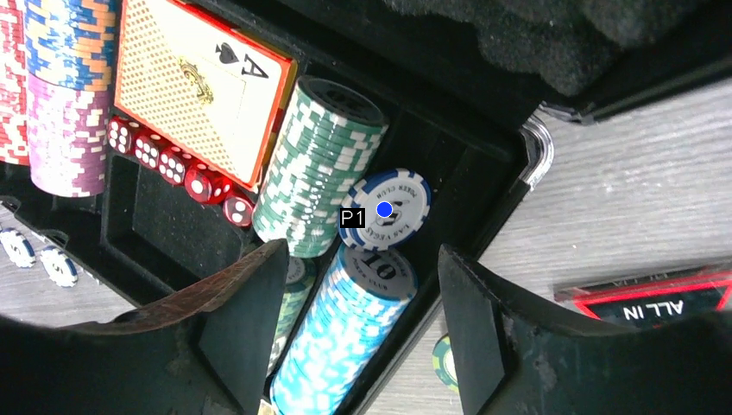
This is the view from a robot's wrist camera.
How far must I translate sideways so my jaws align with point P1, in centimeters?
Right by 1.0 cm
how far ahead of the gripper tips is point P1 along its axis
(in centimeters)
About 1.9 cm
